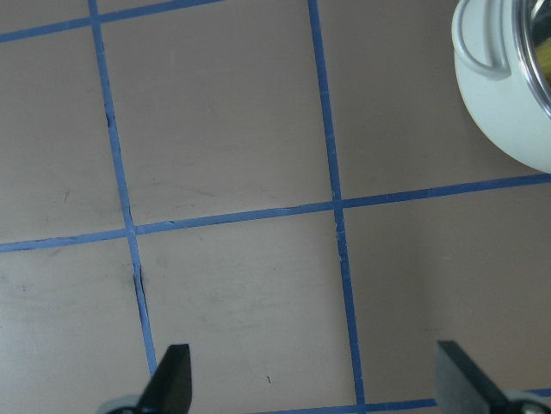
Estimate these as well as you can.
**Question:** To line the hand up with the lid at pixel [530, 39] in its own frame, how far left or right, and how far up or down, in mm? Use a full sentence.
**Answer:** The sideways and vertical offset from the gripper's axis to the lid at pixel [530, 39] is 164 mm to the right and 162 mm up.

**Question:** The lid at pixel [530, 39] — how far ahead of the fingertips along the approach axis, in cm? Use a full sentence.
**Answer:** Only counting the approach direction, the lid at pixel [530, 39] is forward of the fingertip plane by 13.2 cm.

